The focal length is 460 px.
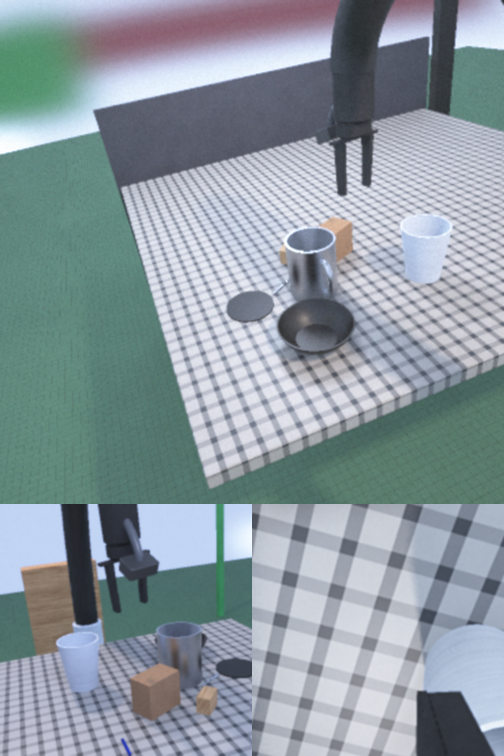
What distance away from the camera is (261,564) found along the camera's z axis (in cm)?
26.9

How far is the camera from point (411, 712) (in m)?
0.317

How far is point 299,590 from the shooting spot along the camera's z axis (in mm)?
276

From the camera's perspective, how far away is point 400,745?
330 millimetres

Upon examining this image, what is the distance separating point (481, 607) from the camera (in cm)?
28.0

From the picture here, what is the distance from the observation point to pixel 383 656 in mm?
297

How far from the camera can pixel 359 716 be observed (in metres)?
0.319

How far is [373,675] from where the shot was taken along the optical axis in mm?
304
